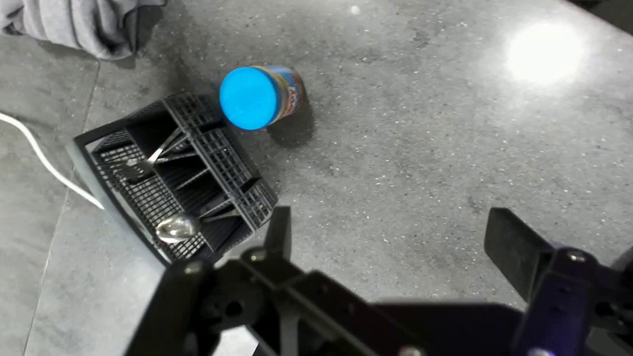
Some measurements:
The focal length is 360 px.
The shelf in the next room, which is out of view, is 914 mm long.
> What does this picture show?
A black gripper is held above a speckled grey surface with a dark cutlery basket holding spoons, a jar with a blue lid, and a grey cloth in the corner.
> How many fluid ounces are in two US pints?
Two US pints are 32 US fluid ounces.
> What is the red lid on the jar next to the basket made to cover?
The jar's lid is blue, not red.
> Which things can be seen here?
There is a dark basket with spoons in it, a jar, a grey cloth, a white cable and a black gripper.
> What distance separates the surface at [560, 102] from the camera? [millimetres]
approx. 477 mm
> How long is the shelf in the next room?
The shelf in the next room is 914 mm long.
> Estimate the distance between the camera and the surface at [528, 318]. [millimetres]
approx. 80 mm
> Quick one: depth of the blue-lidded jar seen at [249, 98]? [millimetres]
approx. 421 mm
